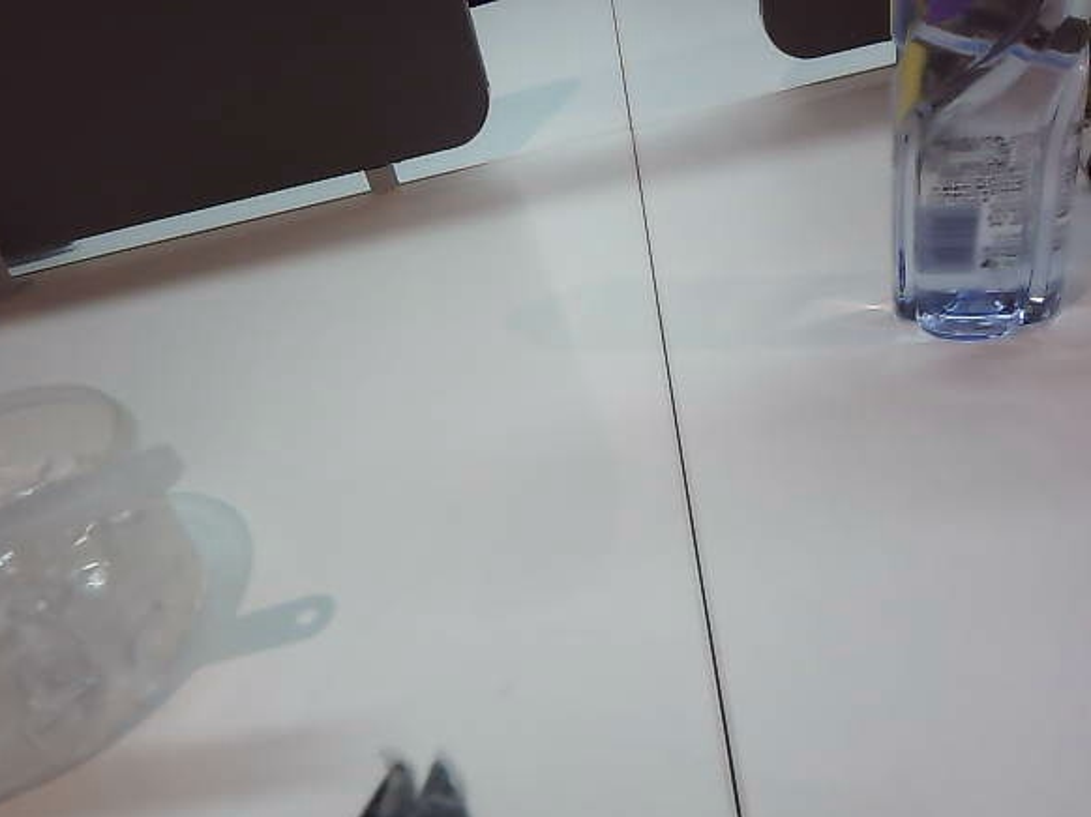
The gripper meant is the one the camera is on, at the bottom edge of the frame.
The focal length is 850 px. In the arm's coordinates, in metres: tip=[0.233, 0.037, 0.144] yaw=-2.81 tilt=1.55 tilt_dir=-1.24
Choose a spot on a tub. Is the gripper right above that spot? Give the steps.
Tub: at (23, 600)
Going straight down, the gripper lands: below the picture
Offset right in the picture ~ -0.176 m
Offset up in the picture ~ 0.147 m
Picture right, in the arm's axes = (cos(yaw), sin(yaw)) = (cos(-2.81), sin(-2.81)) = (-0.946, -0.326)
Picture up, in the arm's axes = (-sin(yaw), cos(yaw)) = (0.326, -0.946)
Move = offset right * picture right + offset up * picture up = -0.176 * (-0.946, -0.326) + 0.147 * (0.326, -0.946) = (0.214, -0.082) m
New position = tip + move = (0.233, 0.037) + (0.214, -0.082) = (0.447, -0.045) m
Distance to move = sqrt(0.214**2 + (-0.082)**2) = 0.229 m
Lined up (within 0.02 m)? 0.229 >= 0.02, so no
